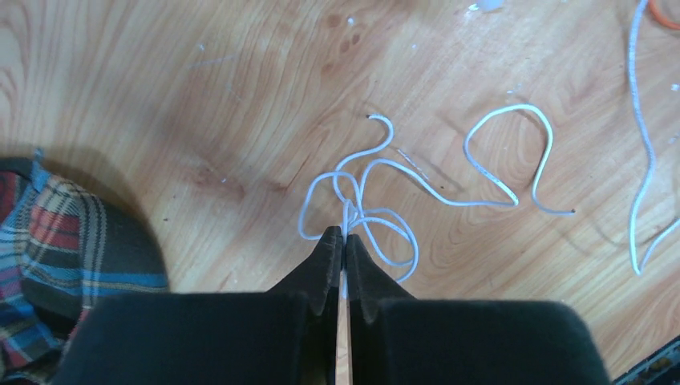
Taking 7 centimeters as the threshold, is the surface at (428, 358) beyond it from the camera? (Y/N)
N

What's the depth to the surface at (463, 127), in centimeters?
I'd say 16.1 centimeters.

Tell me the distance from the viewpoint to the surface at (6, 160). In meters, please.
Roughly 0.148 meters.

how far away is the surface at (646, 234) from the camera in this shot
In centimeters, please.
About 18.7 centimeters.

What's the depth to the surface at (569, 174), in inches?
The depth is 6.8 inches.

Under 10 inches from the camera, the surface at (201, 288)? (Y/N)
Y

